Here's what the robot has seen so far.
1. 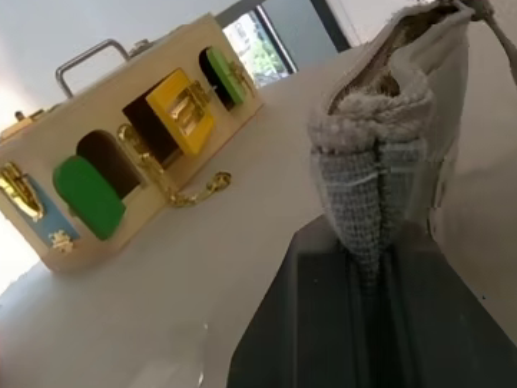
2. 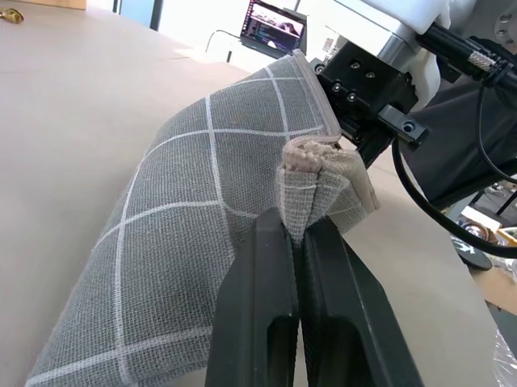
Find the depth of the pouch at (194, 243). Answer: 9.5 cm
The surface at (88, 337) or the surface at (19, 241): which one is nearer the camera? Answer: the surface at (88, 337)
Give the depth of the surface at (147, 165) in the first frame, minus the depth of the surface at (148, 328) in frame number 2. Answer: 47.5 cm
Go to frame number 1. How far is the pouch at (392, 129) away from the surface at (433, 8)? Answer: 6.6 cm
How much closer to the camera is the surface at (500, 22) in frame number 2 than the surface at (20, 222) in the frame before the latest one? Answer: 40.4 cm
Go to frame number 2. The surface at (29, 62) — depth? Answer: 28.1 cm
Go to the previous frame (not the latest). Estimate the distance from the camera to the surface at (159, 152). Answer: 57.9 cm
